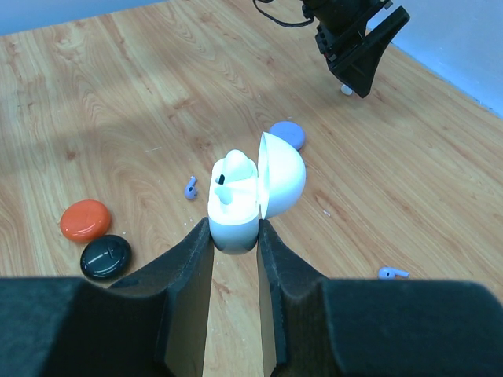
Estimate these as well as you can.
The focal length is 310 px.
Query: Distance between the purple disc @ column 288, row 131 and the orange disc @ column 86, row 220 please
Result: 26.3 centimeters.
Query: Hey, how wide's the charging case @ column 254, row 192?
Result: 4.7 centimeters.
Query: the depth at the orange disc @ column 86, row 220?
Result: 31.8 centimeters.
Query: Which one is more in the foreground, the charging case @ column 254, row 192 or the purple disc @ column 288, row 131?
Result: The charging case.
